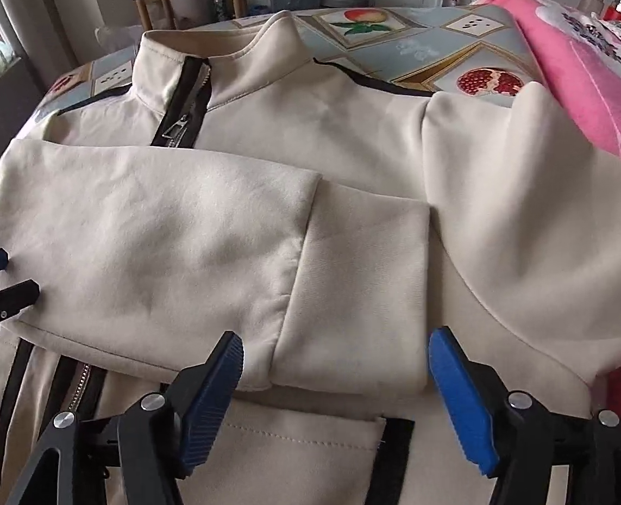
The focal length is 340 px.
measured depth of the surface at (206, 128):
0.249m
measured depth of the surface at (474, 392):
0.074m
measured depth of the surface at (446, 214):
0.178m
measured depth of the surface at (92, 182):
0.229m
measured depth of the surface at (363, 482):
0.125m
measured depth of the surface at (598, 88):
0.225m
